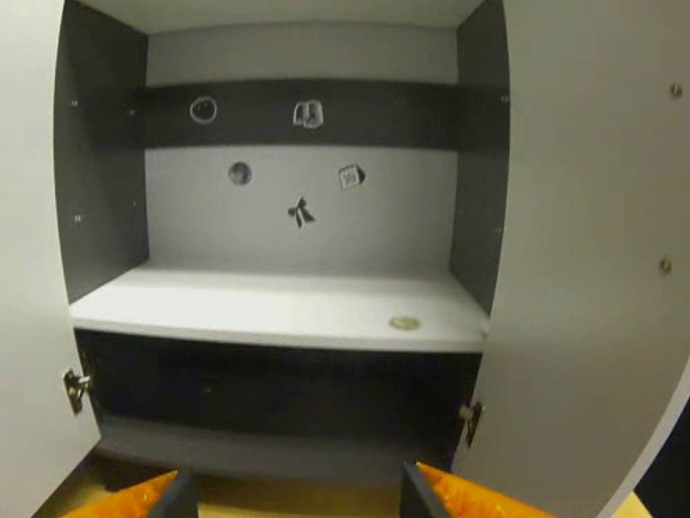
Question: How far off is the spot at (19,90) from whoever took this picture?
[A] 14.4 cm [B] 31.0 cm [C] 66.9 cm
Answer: [B]

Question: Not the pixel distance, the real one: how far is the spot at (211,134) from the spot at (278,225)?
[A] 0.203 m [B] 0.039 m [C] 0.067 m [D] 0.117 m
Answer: [A]

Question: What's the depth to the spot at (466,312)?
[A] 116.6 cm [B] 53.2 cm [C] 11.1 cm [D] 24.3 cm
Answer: [B]

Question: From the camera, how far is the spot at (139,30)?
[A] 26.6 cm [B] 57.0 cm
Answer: [B]

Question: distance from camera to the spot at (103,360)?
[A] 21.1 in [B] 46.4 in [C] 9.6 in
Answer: [A]

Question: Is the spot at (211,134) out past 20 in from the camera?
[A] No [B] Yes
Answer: [B]

